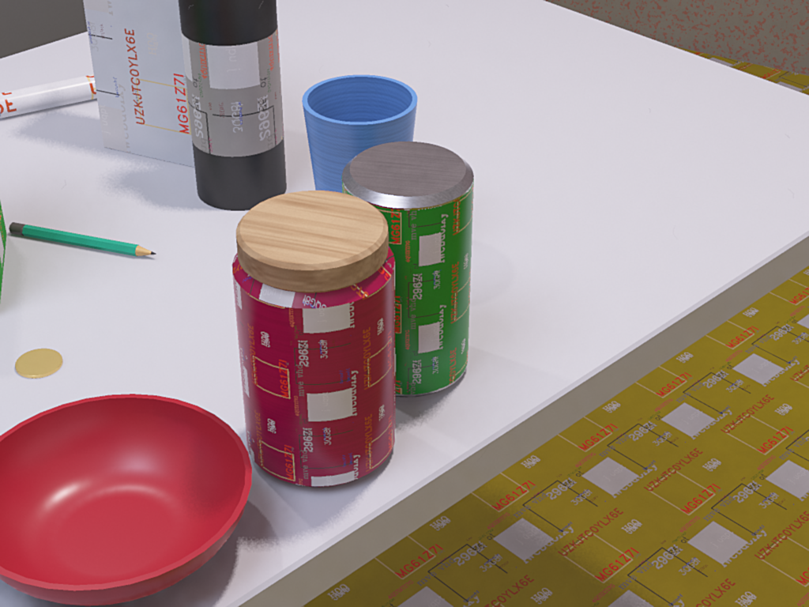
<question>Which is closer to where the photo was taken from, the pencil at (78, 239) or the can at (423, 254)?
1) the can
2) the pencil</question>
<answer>1</answer>
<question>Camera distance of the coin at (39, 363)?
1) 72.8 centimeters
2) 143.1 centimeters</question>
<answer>1</answer>
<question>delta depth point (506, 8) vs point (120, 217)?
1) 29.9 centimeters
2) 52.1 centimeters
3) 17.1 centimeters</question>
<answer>1</answer>
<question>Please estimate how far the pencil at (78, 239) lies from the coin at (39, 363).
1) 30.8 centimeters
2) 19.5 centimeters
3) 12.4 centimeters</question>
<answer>3</answer>
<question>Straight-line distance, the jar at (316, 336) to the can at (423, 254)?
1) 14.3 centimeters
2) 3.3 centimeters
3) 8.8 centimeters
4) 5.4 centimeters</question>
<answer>3</answer>
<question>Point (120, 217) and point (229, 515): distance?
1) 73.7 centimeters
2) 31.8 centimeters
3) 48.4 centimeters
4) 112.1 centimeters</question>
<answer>2</answer>
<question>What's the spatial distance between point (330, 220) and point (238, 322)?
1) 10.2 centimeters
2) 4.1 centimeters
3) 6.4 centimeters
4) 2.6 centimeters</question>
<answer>3</answer>
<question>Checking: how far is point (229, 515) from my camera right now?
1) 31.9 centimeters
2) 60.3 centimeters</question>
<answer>2</answer>
